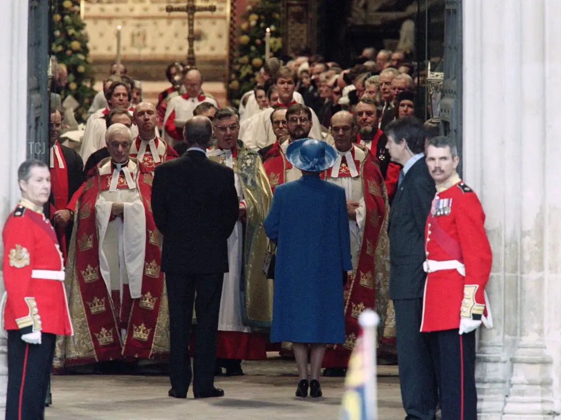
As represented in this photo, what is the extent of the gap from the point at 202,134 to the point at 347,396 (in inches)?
375

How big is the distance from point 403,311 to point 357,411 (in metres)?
6.32

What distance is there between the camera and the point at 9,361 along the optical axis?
1583cm

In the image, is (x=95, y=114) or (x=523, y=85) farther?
(x=95, y=114)

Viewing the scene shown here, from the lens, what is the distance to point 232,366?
76.3ft

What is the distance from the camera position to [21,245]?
15.5m

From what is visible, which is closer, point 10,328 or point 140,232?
point 10,328

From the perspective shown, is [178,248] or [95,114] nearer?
[178,248]

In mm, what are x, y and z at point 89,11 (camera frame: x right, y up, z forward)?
(-2795, 2906, 41340)

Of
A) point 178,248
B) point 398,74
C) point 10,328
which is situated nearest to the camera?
point 10,328

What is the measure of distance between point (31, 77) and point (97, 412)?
2318 mm

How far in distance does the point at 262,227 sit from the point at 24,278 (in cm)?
723

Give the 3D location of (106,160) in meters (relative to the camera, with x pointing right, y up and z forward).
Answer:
(-1.42, 0.40, 23.15)

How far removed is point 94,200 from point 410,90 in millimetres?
4271

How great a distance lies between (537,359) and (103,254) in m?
6.90

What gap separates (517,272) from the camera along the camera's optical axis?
658 inches

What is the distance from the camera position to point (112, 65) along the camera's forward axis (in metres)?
37.5

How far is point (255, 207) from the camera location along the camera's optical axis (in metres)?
22.5

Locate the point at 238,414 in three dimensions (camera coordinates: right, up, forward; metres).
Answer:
(-0.27, -1.34, 18.52)

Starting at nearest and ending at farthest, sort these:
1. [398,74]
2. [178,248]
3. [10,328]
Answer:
1. [10,328]
2. [178,248]
3. [398,74]

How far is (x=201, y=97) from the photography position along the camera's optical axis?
3106cm

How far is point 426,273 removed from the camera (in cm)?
1655

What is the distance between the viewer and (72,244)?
22.9 metres
